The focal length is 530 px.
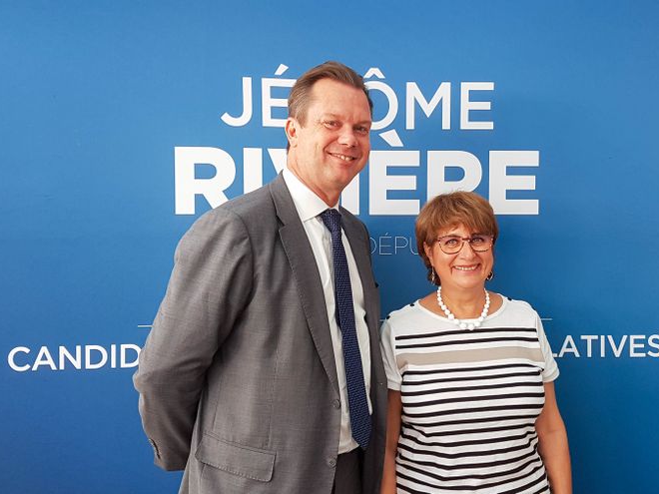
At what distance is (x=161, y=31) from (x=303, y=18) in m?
0.45

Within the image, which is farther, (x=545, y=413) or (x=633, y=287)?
(x=633, y=287)

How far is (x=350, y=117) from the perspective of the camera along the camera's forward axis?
4.22ft

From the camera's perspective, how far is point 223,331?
118 cm

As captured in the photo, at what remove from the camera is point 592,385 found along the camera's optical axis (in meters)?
1.85

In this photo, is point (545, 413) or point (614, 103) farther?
point (614, 103)

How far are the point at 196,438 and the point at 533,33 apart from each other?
161cm

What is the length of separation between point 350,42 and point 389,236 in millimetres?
645

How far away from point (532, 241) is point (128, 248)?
1340 mm

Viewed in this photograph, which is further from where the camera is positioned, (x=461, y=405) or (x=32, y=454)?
(x=32, y=454)

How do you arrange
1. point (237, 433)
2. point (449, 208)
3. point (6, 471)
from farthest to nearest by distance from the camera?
point (6, 471) → point (449, 208) → point (237, 433)

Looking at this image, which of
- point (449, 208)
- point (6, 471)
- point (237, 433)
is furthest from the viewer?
point (6, 471)

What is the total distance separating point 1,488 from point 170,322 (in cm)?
109

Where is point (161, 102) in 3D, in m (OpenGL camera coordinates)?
(-0.53, 0.46, -1.70)

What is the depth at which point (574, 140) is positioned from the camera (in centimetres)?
180

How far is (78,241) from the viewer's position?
1.69 metres

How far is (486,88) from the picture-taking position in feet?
5.80

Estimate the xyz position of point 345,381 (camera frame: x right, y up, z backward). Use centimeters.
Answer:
(4, -32, -127)

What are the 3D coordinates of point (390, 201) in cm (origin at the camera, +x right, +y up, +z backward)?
(20, 15, -177)

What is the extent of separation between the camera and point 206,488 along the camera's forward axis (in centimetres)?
120

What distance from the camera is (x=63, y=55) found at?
1664 millimetres

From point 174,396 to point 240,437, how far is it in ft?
0.59

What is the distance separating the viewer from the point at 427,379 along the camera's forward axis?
138cm
